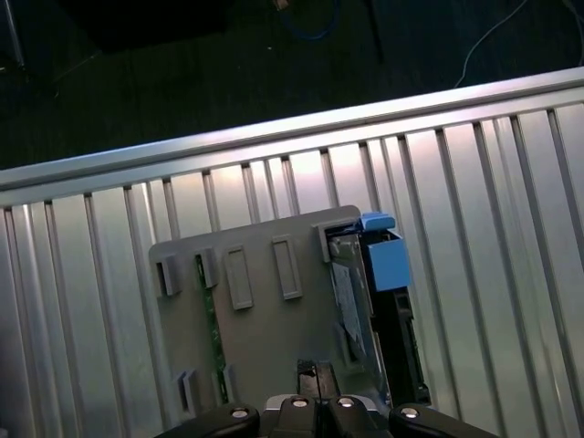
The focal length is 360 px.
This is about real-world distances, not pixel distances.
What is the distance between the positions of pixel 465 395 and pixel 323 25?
116.2 centimetres

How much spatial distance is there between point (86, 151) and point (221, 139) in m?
0.990

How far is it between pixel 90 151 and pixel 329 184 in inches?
41.46

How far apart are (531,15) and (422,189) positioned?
4.160 ft

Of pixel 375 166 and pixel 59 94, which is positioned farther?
pixel 59 94

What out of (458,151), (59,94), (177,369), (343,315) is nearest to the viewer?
(343,315)

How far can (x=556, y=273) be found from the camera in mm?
355

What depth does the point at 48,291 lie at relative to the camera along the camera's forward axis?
34.5cm

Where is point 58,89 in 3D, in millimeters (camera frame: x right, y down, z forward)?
(-749, -429, 1146)

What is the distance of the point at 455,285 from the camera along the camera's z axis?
35.4 cm

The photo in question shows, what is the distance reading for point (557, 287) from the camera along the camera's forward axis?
355mm

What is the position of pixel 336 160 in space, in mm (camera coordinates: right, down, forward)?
(44, -63, 358)

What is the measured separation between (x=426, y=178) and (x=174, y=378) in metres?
0.310

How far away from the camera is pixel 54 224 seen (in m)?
0.349

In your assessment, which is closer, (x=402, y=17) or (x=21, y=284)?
(x=21, y=284)

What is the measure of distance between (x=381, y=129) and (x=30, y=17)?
1.358 metres

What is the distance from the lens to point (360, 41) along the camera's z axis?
1172mm

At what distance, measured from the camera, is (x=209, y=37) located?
45.69 inches

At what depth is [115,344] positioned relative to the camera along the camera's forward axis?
0.344 meters

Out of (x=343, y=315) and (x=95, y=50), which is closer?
(x=343, y=315)

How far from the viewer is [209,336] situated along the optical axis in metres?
0.339

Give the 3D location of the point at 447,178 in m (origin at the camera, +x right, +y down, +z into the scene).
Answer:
(0.156, -0.045, 0.360)

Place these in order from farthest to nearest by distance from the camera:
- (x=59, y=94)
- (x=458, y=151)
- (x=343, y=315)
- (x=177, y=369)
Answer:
(x=59, y=94)
(x=458, y=151)
(x=177, y=369)
(x=343, y=315)
